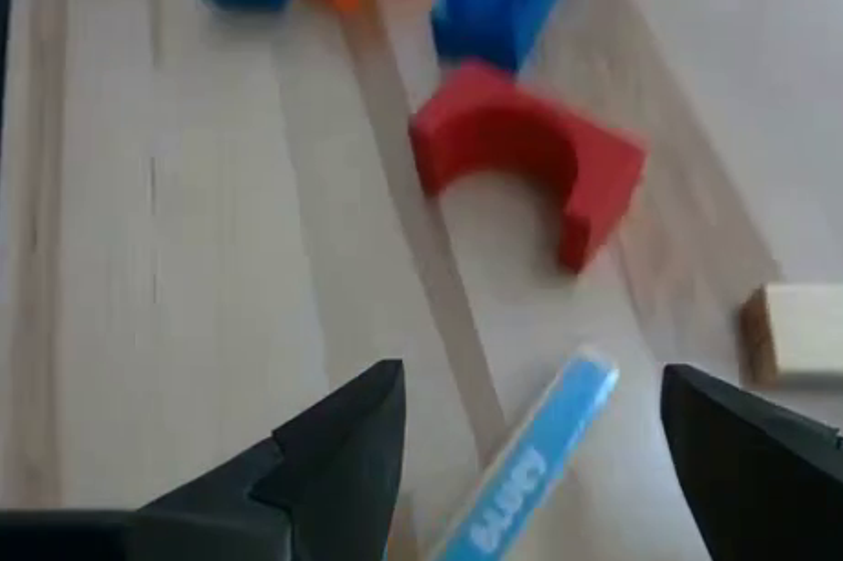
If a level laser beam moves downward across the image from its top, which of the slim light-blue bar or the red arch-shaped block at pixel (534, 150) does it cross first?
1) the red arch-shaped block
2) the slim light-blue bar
1

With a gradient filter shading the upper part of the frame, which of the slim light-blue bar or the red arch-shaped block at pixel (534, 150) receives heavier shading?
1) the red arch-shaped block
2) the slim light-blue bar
1

